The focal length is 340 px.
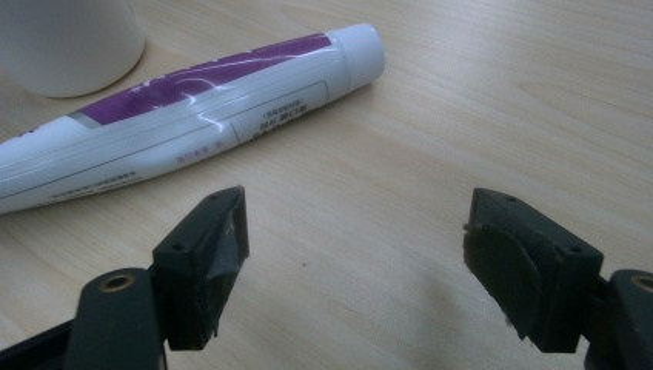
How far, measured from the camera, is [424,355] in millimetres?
110

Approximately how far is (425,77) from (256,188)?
0.344 ft

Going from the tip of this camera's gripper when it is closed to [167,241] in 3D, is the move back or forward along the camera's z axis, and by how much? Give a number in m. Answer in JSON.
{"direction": "back", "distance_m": 0.046}

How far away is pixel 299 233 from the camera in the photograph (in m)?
0.133

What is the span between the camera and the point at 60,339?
5.6 cm

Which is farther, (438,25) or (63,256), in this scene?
(438,25)

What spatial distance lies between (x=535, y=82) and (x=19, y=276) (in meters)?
0.245

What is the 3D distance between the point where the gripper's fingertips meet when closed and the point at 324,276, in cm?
3.1

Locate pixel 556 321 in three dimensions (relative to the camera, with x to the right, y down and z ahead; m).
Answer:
(0.045, 0.026, 0.064)

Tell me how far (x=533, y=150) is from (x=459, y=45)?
0.247 feet

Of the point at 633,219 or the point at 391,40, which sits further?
the point at 391,40

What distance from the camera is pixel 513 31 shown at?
19.2 cm

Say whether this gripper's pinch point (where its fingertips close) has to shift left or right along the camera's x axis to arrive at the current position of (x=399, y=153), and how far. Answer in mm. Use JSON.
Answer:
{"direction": "right", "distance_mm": 24}

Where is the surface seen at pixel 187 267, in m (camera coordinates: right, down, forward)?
(-0.026, 0.015, 0.062)

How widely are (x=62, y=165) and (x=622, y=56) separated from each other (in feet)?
0.884

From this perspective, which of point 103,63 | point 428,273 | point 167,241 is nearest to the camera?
point 167,241

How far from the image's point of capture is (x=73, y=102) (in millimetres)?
173

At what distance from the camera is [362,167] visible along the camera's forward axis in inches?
5.82

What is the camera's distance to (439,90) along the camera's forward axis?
6.69 inches

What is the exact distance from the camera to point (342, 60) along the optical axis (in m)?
0.146

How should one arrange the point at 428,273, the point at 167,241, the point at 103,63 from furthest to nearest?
1. the point at 103,63
2. the point at 428,273
3. the point at 167,241

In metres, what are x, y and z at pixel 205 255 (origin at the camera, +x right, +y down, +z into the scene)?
(-0.024, 0.014, 0.067)

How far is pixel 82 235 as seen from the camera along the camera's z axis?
135 millimetres

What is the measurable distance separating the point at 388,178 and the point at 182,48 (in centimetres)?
14.3

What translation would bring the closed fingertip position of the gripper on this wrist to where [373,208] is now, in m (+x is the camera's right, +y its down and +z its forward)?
(0.011, 0.003, 0.025)

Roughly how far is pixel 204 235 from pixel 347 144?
0.097 meters

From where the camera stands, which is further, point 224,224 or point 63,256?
point 63,256
